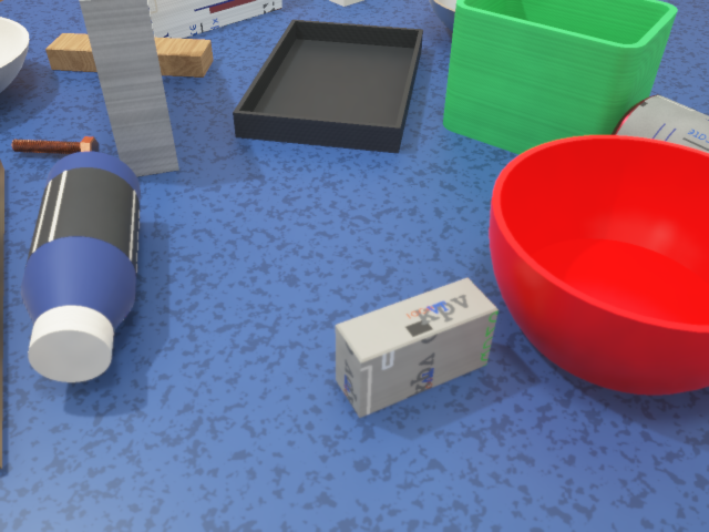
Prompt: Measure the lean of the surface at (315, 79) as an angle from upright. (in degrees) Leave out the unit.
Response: 90

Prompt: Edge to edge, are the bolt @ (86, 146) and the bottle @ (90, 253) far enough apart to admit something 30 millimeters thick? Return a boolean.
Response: True

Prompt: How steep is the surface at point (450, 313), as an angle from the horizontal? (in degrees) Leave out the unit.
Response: 0

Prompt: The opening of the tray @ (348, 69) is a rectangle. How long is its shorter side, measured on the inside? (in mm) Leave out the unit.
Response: 100

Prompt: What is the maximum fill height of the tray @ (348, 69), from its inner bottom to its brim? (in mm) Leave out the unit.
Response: 15

